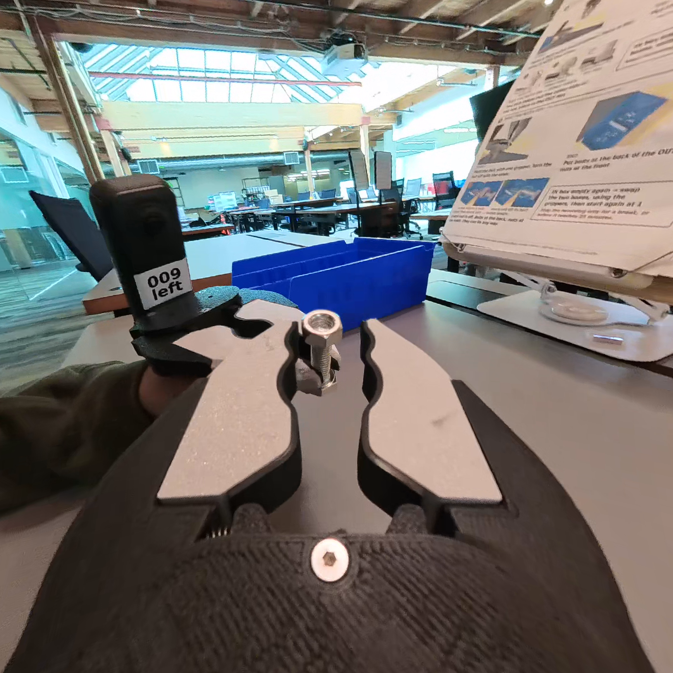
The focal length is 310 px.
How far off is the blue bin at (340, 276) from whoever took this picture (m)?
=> about 0.421 meters
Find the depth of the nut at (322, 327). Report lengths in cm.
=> about 14.2 centimeters
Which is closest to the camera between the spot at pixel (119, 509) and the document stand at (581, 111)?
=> the spot at pixel (119, 509)
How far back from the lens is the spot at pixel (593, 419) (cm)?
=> about 26.3 centimeters
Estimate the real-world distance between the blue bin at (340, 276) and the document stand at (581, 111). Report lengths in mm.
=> about 320 millimeters
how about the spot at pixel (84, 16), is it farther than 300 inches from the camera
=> no
